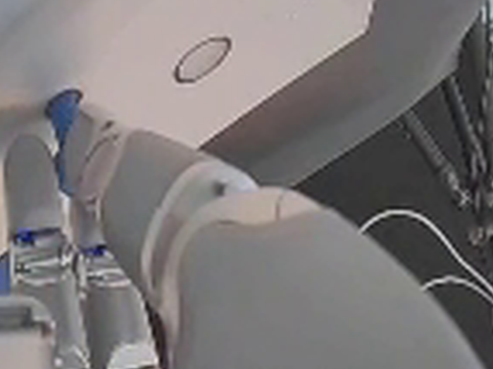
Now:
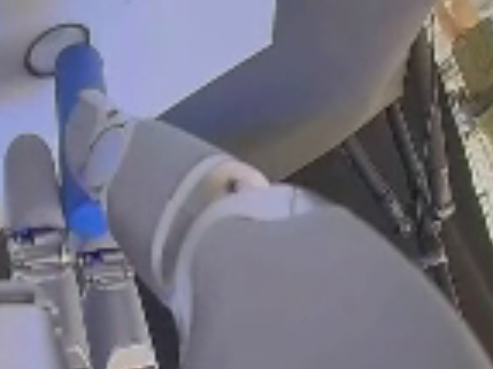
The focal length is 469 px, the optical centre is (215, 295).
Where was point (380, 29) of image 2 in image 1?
[447, 17]
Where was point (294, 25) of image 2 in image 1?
[384, 15]
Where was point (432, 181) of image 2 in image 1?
[487, 152]
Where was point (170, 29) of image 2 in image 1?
[288, 30]
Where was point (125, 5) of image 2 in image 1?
[260, 13]
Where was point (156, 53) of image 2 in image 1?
[273, 51]
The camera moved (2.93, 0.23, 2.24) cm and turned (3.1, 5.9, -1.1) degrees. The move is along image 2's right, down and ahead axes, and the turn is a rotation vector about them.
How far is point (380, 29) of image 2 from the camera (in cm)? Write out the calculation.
In image 1: (447, 17)
Lens distortion: too large to triangulate
Estimated depth ≈ 29.7 cm
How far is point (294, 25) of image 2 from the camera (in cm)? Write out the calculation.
In image 1: (384, 15)
Lens distortion: too large to triangulate
Estimated depth ≈ 21.9 cm
